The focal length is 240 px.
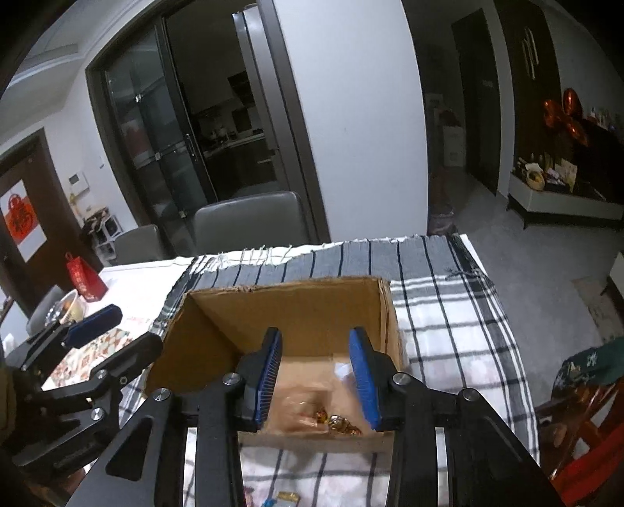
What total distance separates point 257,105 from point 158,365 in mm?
1503

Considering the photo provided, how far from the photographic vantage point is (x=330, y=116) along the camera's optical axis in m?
0.992

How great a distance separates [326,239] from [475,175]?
7.734ft

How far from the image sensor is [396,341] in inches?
6.78

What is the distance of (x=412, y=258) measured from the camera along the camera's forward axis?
1.501 ft

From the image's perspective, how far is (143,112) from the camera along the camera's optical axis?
108.2 centimetres

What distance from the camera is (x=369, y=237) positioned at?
142.9cm

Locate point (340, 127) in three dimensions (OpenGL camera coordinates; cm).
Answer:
(12.2, 68.7, -102.6)

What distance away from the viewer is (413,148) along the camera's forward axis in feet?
3.377

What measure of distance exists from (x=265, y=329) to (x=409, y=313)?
223 millimetres

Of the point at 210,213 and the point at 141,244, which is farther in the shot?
the point at 141,244

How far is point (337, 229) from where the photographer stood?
1429 millimetres

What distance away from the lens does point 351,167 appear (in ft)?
3.797

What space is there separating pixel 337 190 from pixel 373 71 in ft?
2.209

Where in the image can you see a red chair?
(585, 429)

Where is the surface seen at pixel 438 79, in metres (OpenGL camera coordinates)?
(1.636, 2.519, -2.134)

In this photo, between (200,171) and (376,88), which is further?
(200,171)

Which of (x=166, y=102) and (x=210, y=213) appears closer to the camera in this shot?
(x=210, y=213)
